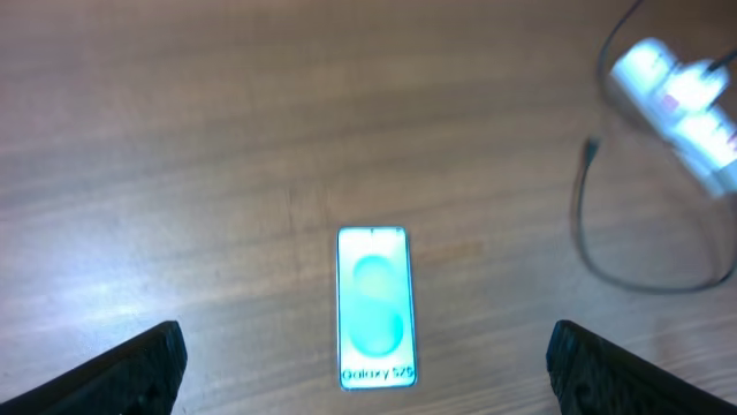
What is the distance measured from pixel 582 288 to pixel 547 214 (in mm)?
83

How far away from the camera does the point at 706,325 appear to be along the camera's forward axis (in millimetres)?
388

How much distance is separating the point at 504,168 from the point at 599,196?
0.373 ft

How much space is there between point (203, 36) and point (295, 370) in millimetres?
380

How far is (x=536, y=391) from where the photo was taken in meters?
0.349

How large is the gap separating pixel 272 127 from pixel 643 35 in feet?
1.690

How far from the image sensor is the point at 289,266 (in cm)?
36.0

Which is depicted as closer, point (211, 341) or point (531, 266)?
point (211, 341)

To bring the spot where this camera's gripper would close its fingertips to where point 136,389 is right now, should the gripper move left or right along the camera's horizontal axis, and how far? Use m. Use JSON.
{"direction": "left", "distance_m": 0.047}

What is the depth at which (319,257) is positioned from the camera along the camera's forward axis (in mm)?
366

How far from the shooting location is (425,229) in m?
0.386

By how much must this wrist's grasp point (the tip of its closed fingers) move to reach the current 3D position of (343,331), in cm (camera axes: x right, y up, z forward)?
(-2.3, -8.0, 25.1)

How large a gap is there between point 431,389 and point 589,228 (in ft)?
0.796

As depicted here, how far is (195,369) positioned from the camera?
32.4cm

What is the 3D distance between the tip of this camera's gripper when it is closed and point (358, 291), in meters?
0.268

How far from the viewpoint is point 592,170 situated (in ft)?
1.415

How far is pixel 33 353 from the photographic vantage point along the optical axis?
0.314 meters

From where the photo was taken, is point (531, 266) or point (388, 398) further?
point (531, 266)

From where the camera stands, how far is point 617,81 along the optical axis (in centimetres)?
47.7

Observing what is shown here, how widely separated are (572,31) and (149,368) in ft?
1.936

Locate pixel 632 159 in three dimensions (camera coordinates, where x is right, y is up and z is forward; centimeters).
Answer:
(31.5, 5.8, 44.2)

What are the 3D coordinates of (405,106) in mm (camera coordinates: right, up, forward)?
(42, 117, 430)

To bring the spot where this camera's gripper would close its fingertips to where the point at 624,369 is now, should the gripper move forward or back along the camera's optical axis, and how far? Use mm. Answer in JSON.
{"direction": "back", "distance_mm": 27}

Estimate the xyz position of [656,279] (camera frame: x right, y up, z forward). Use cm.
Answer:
(31.0, -7.6, 39.8)

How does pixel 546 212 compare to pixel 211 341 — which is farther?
pixel 546 212

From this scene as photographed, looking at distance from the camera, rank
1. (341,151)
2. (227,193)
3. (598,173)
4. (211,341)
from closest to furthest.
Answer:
(211,341) → (227,193) → (341,151) → (598,173)

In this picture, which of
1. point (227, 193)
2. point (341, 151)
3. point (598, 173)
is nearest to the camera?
point (227, 193)
